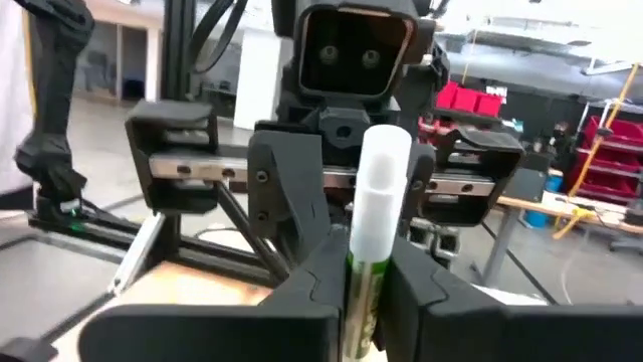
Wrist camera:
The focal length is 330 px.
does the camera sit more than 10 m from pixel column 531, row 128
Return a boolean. false
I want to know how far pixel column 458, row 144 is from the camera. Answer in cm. 17.1 cm
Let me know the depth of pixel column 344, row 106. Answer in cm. 15.8 cm
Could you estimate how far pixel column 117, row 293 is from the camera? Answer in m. 0.477 m
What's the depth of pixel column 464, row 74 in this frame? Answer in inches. 173.8 in
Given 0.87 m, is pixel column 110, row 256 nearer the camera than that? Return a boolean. true
